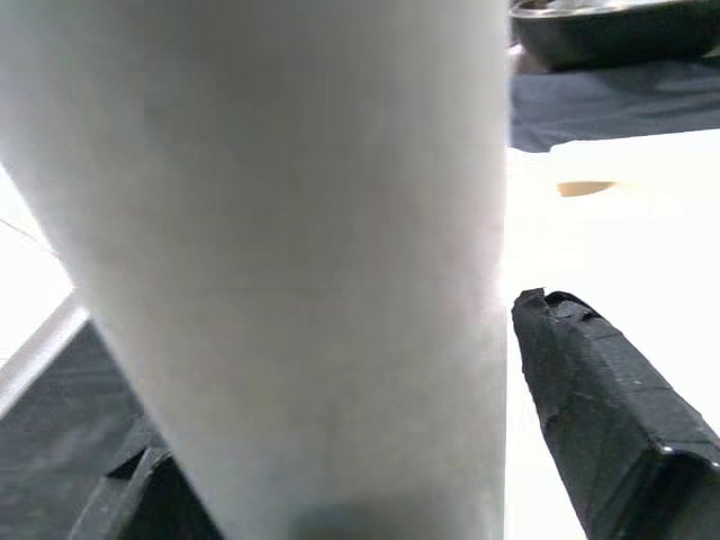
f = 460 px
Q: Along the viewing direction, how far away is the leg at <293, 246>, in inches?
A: About 1.9 in.
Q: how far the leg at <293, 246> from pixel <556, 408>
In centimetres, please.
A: About 5.7 cm.
